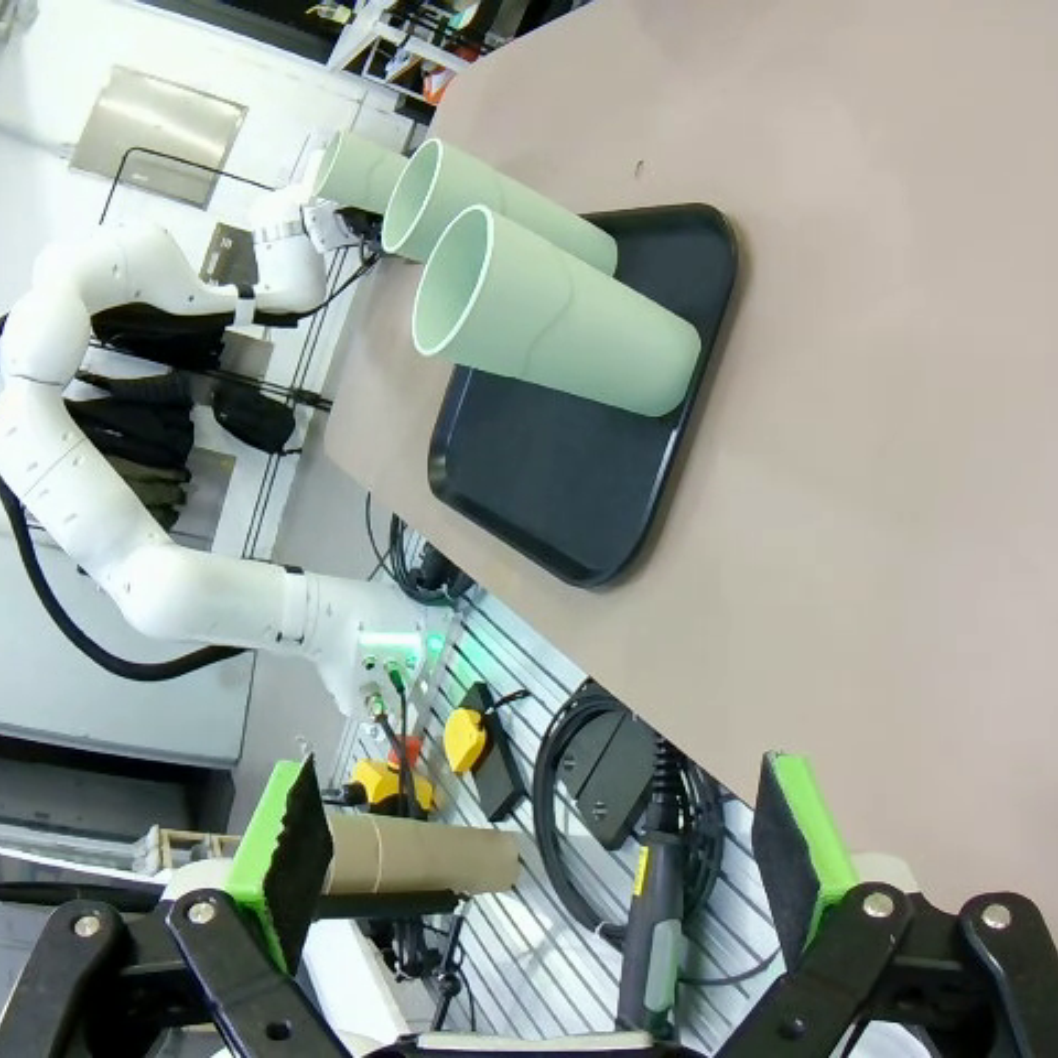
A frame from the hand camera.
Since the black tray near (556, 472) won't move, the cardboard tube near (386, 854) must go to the right in the image to meet it.
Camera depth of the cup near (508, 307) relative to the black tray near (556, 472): closer.
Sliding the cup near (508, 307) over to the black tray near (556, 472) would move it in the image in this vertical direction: down.
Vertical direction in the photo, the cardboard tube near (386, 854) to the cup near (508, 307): up.
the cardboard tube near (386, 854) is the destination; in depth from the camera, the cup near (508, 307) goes farther
